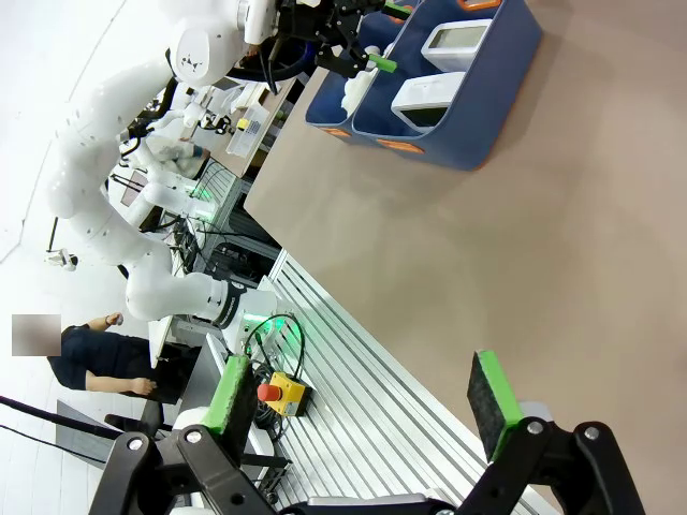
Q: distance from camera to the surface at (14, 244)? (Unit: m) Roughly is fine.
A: 3.68
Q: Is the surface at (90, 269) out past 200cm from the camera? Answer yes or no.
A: yes
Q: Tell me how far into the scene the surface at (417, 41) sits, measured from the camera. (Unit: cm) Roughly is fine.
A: 54
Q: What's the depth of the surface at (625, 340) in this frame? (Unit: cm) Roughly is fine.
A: 26
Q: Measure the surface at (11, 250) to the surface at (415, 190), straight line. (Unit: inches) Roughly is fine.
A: 201
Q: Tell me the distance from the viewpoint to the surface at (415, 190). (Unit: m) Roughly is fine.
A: 0.53
